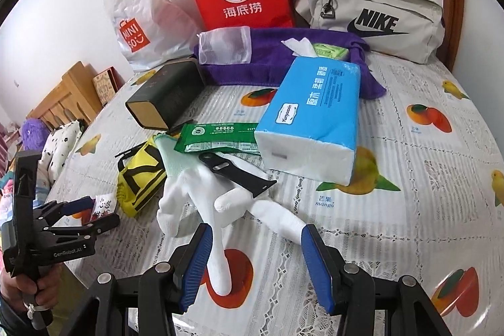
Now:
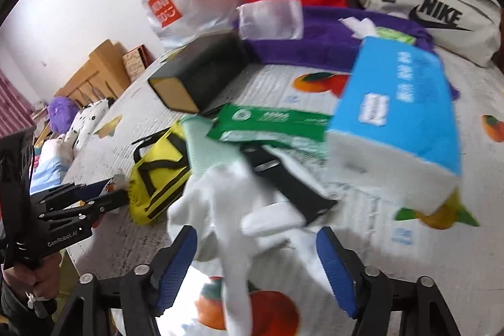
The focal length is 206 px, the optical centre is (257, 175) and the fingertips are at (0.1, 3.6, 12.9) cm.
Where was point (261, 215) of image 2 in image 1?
[225, 198]
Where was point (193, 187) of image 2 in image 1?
[172, 185]
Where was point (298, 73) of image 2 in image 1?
[246, 91]
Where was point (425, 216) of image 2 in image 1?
[344, 186]
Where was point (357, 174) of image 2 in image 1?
[282, 161]
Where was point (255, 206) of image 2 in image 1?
[219, 193]
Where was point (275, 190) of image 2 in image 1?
[230, 181]
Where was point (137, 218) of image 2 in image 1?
[127, 211]
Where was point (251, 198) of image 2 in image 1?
[215, 188]
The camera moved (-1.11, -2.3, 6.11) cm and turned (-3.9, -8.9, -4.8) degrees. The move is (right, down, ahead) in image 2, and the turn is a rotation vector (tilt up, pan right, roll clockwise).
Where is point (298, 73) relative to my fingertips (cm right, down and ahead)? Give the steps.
Match in image 1: (246, 91)
Lens distortion: too large to triangulate
Depth ~ 23.4 cm
Right of the camera ~ 5.2 cm
Down from the camera ~ -13.0 cm
Offset = (right, down, depth) - fingertips = (5.2, -13.0, 23.4) - (0.1, 3.6, 12.9) = (5.1, -16.6, 10.5) cm
Between the fingers? no
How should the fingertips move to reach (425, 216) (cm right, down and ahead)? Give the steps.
Match in image 1: (344, 186)
Lens distortion: too large to triangulate
Depth ~ 11.1 cm
Right of the camera ~ 12.3 cm
Down from the camera ~ 3.0 cm
Offset = (right, down, depth) - fingertips = (12.3, 3.0, 11.1) - (0.1, 3.6, 12.9) = (12.2, -0.6, -1.8) cm
Between the fingers? no
